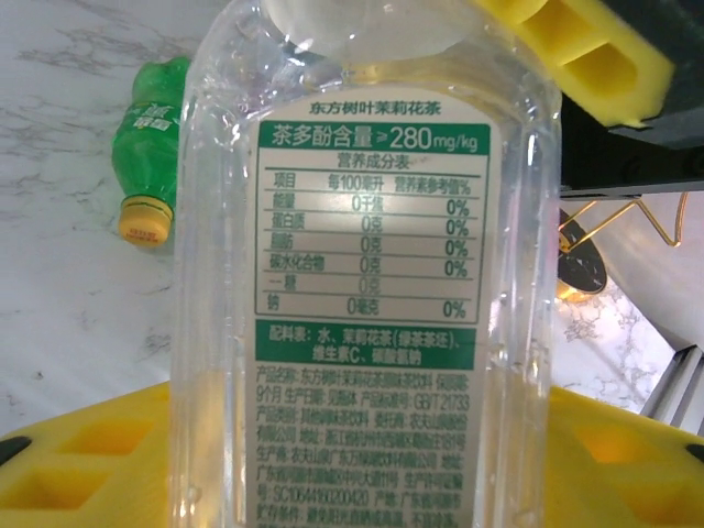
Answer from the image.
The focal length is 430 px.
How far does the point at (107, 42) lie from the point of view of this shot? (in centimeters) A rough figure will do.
Roughly 40 centimeters from the viewpoint.
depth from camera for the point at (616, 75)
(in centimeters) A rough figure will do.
That's 6 centimeters.
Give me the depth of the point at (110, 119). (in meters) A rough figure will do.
It's about 0.35 meters away.
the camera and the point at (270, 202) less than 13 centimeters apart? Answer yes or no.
yes
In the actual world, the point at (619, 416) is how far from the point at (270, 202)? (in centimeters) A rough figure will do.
7 centimeters or so.
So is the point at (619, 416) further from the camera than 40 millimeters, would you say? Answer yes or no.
yes
